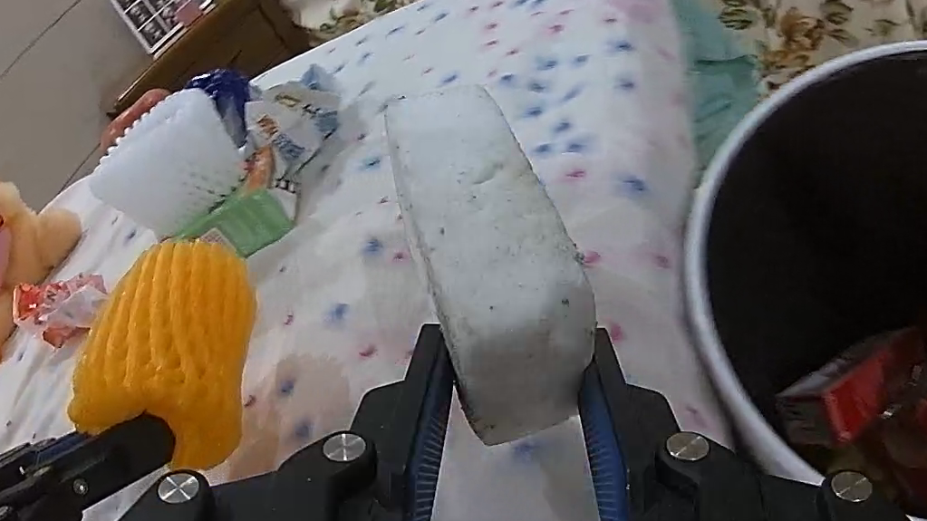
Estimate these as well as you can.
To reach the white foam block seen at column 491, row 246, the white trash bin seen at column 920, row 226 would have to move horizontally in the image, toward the left.
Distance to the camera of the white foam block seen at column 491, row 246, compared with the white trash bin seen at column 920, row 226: closer.
